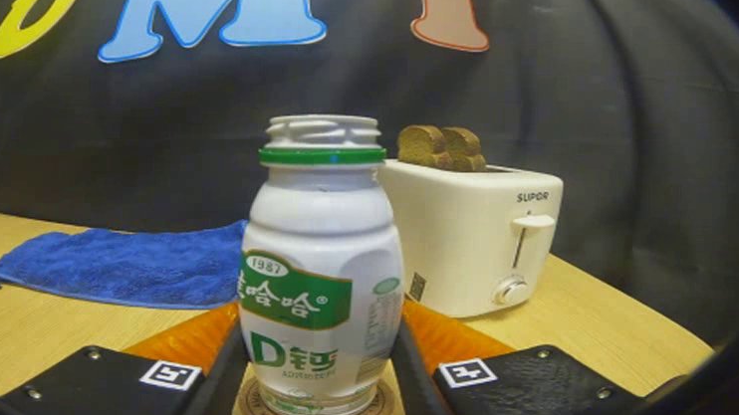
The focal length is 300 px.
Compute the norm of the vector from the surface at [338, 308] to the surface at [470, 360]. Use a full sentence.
Going straight from the surface at [338, 308] to the surface at [470, 360] covers 5.0 cm.
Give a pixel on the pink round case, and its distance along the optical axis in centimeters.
I don't see the pink round case anywhere in the frame.
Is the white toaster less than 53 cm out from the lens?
Yes.
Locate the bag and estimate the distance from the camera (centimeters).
I can't find the bag in this picture.
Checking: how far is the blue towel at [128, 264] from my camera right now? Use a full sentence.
The picture puts the blue towel at [128, 264] at a depth of 20.9 cm.
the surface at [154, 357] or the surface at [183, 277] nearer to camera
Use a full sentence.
Of the surface at [154, 357] and the surface at [183, 277], nearest the camera position is the surface at [154, 357].
